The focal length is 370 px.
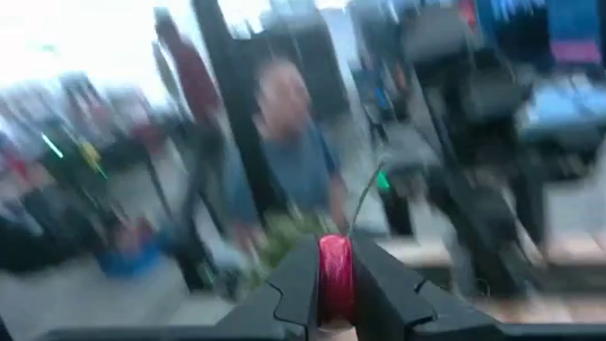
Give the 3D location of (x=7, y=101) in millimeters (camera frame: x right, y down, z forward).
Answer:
(-2162, -507, 2634)

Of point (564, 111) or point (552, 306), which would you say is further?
point (564, 111)

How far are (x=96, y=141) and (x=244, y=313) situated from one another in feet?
10.60

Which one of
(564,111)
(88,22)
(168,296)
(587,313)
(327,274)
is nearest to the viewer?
(327,274)

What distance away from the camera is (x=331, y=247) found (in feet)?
0.31

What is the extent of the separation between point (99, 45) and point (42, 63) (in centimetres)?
43.3

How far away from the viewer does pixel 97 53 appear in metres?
2.73

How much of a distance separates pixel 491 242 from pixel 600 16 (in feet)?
2.11

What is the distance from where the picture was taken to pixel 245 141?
25.14 inches

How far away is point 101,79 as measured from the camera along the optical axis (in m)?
2.77

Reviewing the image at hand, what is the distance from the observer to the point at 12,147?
2.67 meters

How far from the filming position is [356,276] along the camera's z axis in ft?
0.30

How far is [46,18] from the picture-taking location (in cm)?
263.3

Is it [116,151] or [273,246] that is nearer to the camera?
[273,246]

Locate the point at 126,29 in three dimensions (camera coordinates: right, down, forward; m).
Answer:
(-1.299, -1.035, 2.704)

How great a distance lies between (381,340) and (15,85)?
3399 millimetres

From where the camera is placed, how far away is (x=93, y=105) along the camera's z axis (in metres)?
2.79

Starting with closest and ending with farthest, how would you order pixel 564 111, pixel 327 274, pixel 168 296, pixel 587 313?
pixel 327 274
pixel 587 313
pixel 564 111
pixel 168 296

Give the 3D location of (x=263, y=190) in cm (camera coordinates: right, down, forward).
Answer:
(-7.1, 3.6, 65.8)

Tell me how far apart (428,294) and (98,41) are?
322.1cm

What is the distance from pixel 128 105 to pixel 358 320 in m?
3.10

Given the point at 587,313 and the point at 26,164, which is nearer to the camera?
the point at 587,313

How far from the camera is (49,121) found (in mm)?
2738
